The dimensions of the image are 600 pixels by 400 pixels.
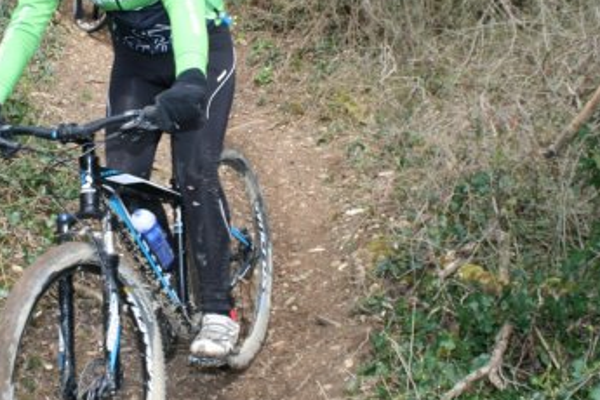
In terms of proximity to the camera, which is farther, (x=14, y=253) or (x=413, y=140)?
(x=413, y=140)

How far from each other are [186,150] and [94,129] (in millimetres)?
857

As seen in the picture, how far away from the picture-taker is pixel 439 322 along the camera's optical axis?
4898 millimetres

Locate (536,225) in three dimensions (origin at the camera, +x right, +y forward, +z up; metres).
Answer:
(1.20, 5.15, -0.12)

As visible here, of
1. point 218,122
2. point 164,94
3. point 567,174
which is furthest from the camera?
point 567,174

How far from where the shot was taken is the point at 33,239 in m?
5.31

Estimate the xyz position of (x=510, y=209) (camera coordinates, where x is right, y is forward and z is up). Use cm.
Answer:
(108, 519, -4)

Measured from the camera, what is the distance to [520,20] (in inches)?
271

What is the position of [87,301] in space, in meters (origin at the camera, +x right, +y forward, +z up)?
(-0.84, 3.73, -0.40)

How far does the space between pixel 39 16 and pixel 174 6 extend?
61cm

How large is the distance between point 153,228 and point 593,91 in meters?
2.47

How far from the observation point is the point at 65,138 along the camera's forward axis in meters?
3.33

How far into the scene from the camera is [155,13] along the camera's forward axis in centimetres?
401

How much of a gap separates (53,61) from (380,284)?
4.44 metres

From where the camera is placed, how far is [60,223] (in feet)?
11.5

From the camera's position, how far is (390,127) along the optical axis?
719 centimetres

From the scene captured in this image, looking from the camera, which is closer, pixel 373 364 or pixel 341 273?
pixel 373 364

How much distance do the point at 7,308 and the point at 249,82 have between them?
20.0 feet

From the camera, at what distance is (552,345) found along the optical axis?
14.5 feet

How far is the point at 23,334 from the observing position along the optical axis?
3.28 m

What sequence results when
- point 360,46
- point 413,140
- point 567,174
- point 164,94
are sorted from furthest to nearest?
1. point 360,46
2. point 413,140
3. point 567,174
4. point 164,94

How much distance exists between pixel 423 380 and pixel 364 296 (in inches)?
38.8

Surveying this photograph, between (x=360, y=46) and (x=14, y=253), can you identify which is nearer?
(x=14, y=253)
